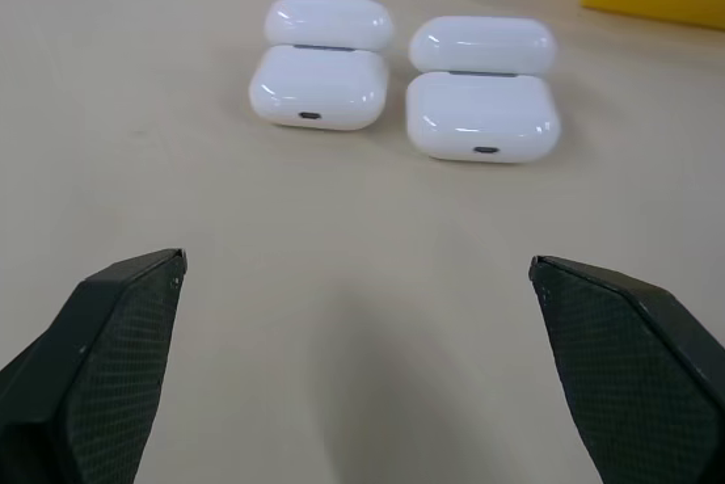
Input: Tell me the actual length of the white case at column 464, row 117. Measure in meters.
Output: 0.051
